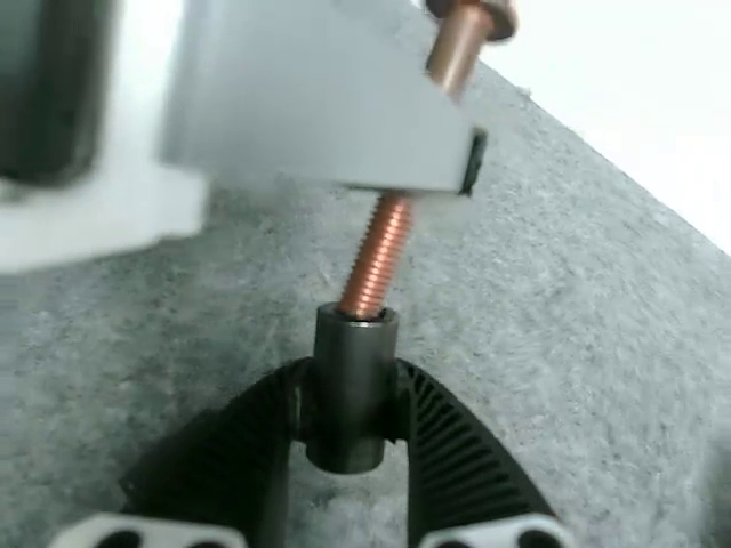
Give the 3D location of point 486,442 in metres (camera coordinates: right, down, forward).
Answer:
(0.020, 0.032, 0.098)

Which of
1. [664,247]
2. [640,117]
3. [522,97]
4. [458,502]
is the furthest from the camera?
[522,97]

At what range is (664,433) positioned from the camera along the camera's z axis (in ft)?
0.851

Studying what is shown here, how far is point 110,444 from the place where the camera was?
17.1 cm

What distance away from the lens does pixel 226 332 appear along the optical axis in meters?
0.211

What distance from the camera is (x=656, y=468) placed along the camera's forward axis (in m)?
0.243

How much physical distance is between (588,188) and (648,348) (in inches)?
5.67

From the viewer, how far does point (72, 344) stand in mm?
187

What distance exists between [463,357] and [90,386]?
0.154 m

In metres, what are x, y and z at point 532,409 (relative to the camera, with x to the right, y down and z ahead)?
(0.071, 0.063, 0.240)

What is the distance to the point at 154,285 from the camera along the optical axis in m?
0.213

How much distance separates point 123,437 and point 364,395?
0.104 m

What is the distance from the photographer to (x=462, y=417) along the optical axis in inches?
4.21

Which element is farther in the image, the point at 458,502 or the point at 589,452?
the point at 589,452

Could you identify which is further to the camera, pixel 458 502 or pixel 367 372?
pixel 367 372

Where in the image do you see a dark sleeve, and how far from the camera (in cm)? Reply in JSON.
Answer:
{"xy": [353, 341], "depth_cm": 11.4}

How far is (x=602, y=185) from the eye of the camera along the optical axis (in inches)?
15.86
